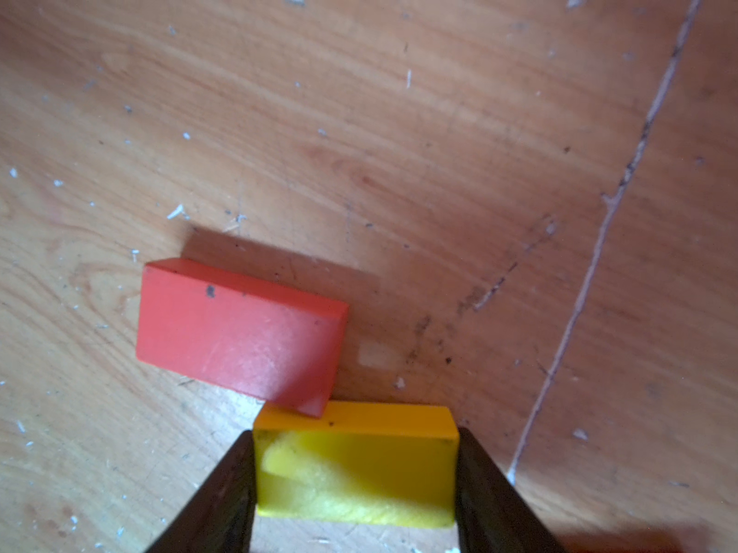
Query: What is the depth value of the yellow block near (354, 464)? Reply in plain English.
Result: The camera is 0.084 metres from the yellow block near (354, 464).
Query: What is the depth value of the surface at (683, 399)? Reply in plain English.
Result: The camera is 0.093 metres from the surface at (683, 399).
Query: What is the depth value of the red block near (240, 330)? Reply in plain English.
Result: The camera is 0.089 metres from the red block near (240, 330).
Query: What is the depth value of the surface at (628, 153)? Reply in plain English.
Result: The camera is 0.086 metres from the surface at (628, 153).
